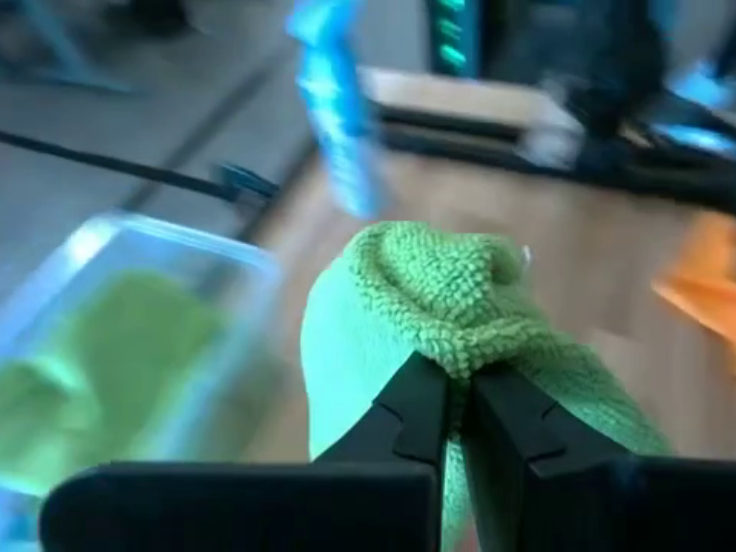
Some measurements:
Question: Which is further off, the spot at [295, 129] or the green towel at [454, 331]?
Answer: the spot at [295, 129]

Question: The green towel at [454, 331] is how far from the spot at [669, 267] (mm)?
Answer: roughly 503 mm

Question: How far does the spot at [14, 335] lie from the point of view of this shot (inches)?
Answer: roughly 15.8 in

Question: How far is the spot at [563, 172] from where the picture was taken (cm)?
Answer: roughly 59.5 cm

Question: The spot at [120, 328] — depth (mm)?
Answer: roughly 382 mm

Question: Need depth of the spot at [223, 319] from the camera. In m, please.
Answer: roughly 0.374 m

